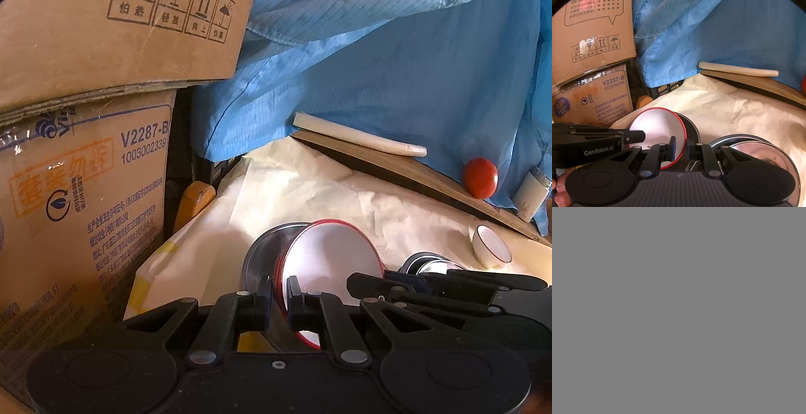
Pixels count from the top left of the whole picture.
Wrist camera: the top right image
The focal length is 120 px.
So which is further, the spot at pixel <671, 201> or the metal bowl at <692, 125>?
the metal bowl at <692, 125>
Say the depth of the white bowl at <658, 125>. Measure in millimetres. Roughly is fine. Don't use digits.
one hundred seventy-one millimetres
what depth is the spot at pixel <712, 45> at
Measure in millimetres. Roughly is fine. Don't use digits.
two hundred eighty-three millimetres
Estimate the camera's range to the spot at pixel <689, 15>. Measure in millimetres. Roughly is fine. Don't use digits.
one hundred eighty-two millimetres
